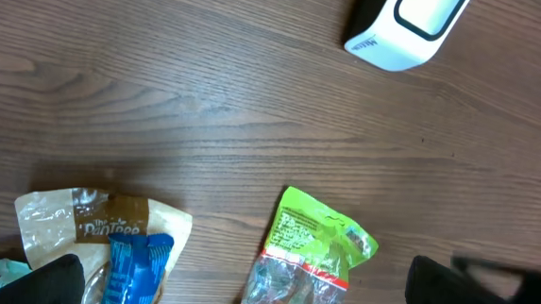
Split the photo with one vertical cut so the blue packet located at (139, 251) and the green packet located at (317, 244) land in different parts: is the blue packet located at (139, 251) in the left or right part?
left
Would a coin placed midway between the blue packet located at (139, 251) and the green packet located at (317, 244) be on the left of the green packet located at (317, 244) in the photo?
yes
